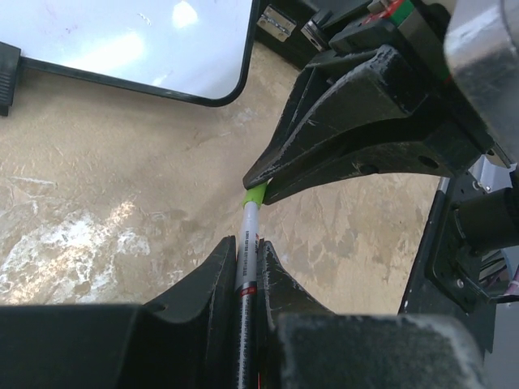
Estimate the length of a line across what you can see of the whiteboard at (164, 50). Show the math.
Real size ≈ 13.2 cm
Opposite edges: (22, 50), (246, 50)
Size in the image = 246 − 22 = 224 px
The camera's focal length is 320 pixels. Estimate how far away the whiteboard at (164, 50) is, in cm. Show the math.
Distance = focal length × real size ÷ size in the image = 320 × 13.2 ÷ 224 = 18.9 cm
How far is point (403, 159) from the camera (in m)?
0.123
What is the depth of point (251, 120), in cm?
28.1
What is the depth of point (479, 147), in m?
0.108
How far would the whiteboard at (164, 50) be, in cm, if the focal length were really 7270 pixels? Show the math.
Distance = focal length × real size ÷ size in the image = 7270 × 13.2 ÷ 224 = 428.4 cm
